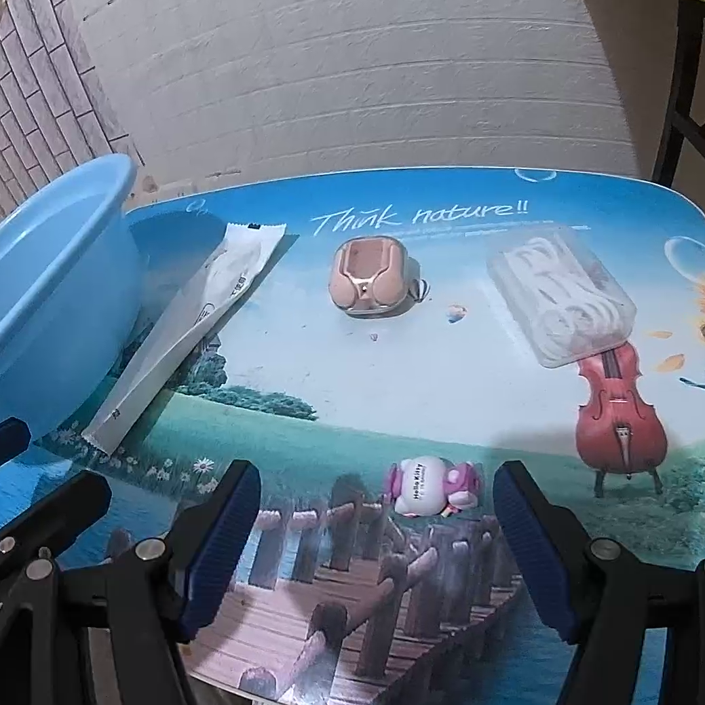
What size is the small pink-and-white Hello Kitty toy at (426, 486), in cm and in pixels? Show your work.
True size ≈ 3.6 cm
Edges: (386, 486), (480, 486)
Size in pixels = 480 - 386 = 94 px
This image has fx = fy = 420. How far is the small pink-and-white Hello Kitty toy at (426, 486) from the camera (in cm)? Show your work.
Depth = focal length * true size / size in pixels = 420 * 3.6 / 94 = 16.1 cm
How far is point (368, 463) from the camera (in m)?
0.174
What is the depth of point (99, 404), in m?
0.221
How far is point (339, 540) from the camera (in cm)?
15.5
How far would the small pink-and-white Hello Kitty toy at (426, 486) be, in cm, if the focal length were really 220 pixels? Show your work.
Depth = focal length * true size / size in pixels = 220 * 3.6 / 94 = 8.4 cm
